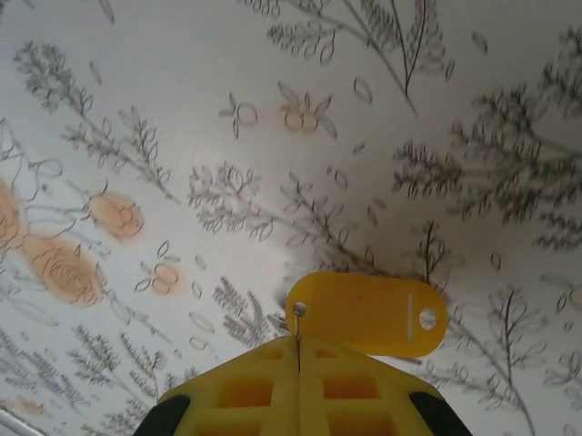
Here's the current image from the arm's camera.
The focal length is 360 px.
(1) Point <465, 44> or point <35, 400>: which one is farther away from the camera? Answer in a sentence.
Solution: Point <35, 400> lies farther out.
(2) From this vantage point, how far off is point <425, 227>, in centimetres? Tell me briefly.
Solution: 10.0 cm from the camera.
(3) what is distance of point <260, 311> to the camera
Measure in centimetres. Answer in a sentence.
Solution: I'd say 12.4 cm.
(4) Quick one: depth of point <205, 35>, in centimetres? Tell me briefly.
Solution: Looks like 8.8 cm.
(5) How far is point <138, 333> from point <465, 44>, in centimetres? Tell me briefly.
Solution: Best guess: 14.5 cm.
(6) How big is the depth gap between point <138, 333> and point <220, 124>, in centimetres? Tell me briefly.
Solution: By about 4.3 cm.
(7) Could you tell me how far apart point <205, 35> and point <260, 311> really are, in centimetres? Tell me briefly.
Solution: About 8.7 cm apart.
